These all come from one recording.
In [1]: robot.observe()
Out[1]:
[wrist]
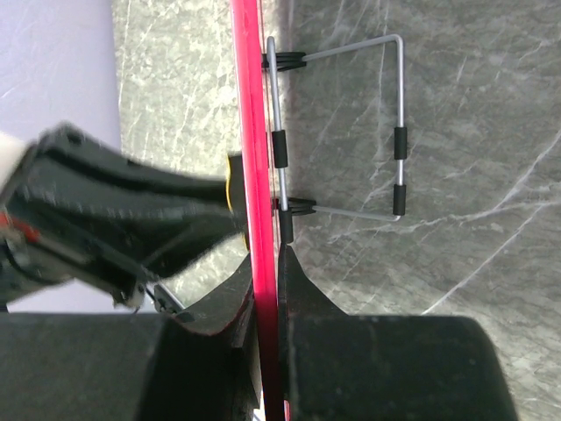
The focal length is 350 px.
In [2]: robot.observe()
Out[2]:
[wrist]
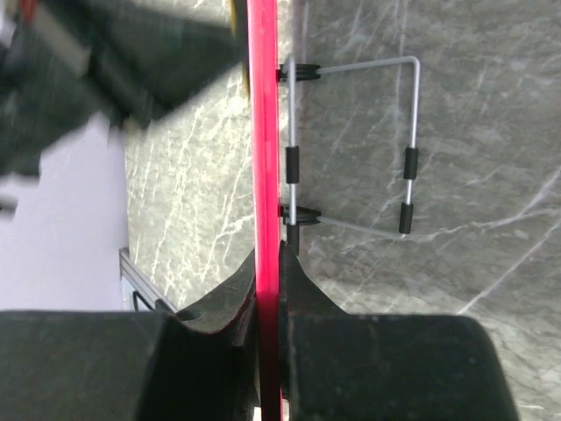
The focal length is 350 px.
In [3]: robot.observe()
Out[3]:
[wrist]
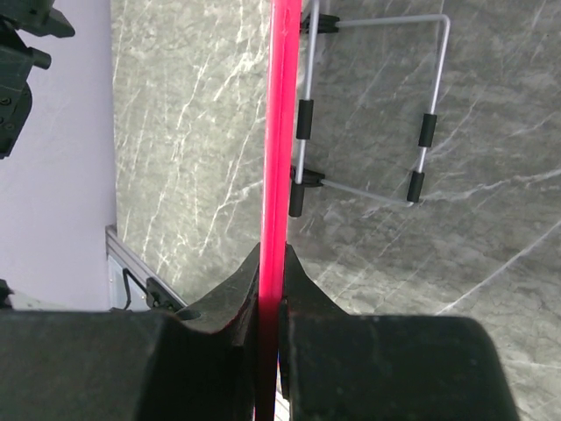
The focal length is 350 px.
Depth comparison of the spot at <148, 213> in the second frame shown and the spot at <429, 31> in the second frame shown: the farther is the spot at <148, 213> in the second frame shown.
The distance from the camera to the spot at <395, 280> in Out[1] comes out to 32.2 cm.
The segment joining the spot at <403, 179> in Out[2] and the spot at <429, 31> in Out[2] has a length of 11.8 cm.
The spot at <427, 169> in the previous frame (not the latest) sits 28.5 cm from the camera.
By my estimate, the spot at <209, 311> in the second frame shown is 7.6 cm from the camera.
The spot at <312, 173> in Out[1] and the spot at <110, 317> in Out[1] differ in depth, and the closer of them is the spot at <110, 317> in Out[1].
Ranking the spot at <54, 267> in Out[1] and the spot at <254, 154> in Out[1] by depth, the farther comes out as the spot at <54, 267> in Out[1].
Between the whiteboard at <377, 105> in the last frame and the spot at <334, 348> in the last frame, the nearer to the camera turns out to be the spot at <334, 348> in the last frame.
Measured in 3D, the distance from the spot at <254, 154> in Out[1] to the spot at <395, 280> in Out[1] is 27.3 cm.
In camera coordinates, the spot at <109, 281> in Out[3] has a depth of 86.0 cm.
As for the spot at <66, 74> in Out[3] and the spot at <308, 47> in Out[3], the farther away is the spot at <66, 74> in Out[3].
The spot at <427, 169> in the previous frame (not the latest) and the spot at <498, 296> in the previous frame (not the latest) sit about 11.2 cm from each other.
